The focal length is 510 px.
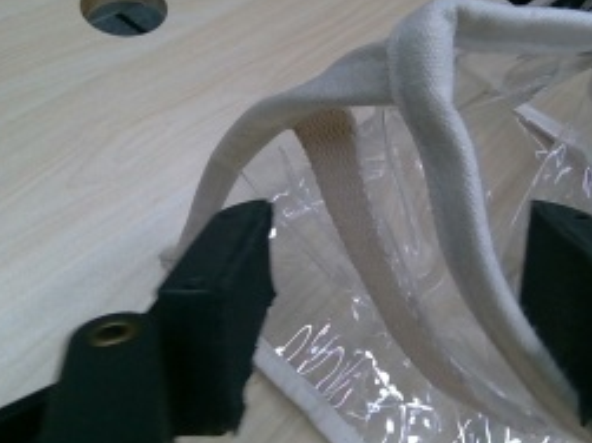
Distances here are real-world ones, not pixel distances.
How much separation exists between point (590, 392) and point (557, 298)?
0.016 m

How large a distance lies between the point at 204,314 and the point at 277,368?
176 mm

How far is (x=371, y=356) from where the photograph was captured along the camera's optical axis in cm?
24.9

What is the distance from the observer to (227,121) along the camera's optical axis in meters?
0.301

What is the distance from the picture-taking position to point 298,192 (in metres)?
0.284

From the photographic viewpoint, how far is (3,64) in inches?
11.63

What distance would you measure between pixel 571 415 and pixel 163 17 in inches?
12.83

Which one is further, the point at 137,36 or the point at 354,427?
the point at 137,36

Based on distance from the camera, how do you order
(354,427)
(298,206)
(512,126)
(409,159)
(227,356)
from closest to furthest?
(227,356) → (354,427) → (298,206) → (409,159) → (512,126)

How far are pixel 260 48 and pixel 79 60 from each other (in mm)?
105

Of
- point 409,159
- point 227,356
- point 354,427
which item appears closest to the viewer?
point 227,356

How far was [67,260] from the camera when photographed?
252 mm

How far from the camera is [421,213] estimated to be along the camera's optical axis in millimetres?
288

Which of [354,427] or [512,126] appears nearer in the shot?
[354,427]

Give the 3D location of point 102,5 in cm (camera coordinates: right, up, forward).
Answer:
(-11.9, 13.5, 33.2)

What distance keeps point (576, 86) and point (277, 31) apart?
0.227 meters

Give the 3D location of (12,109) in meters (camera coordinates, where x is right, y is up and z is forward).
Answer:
(-0.146, 0.059, 0.284)

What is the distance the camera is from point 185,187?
27.8cm

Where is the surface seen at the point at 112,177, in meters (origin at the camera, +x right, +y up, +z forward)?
(-0.093, 0.022, 0.274)

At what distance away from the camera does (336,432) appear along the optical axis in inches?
9.15

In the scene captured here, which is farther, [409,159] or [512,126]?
[512,126]

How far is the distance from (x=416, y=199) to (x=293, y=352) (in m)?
0.113

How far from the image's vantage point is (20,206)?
10.26 inches
